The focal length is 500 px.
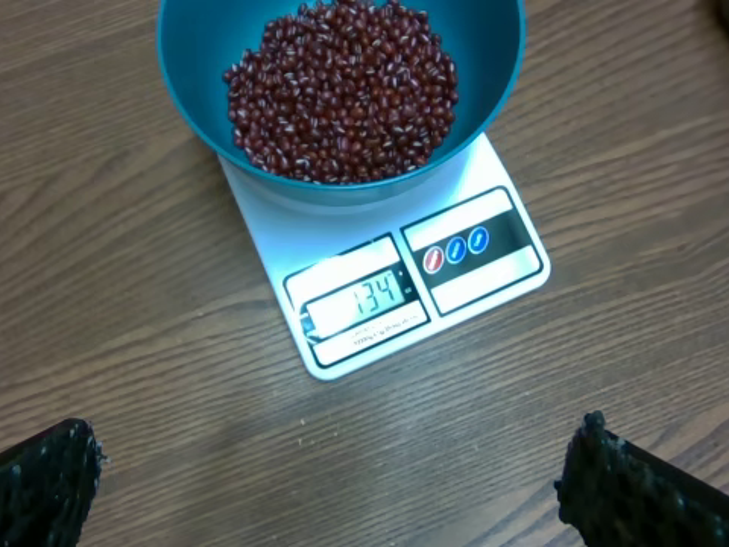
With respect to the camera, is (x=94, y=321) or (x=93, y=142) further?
(x=93, y=142)

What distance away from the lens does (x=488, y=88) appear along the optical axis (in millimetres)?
249

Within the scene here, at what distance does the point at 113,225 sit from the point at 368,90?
0.178m

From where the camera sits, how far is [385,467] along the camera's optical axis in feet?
0.898

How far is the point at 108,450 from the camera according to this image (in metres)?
0.270

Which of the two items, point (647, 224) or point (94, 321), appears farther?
point (647, 224)

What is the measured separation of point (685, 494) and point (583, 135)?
0.302 metres

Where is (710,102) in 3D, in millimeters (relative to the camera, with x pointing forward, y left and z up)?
(336, -229, 113)

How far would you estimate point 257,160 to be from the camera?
0.853 ft

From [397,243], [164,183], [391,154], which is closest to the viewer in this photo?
[391,154]

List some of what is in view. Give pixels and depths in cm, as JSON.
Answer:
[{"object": "blue bowl", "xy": [193, 69], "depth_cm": 24.3}, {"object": "white scale", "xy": [482, 251], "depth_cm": 28.8}]

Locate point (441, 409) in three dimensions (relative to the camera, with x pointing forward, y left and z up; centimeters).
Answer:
(28.2, -4.3, -7.7)

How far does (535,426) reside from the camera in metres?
0.282

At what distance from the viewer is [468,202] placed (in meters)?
0.291

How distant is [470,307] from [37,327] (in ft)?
0.843

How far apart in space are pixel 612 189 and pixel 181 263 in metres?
0.274

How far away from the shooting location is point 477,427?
28.1 cm

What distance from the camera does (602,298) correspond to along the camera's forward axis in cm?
30.1
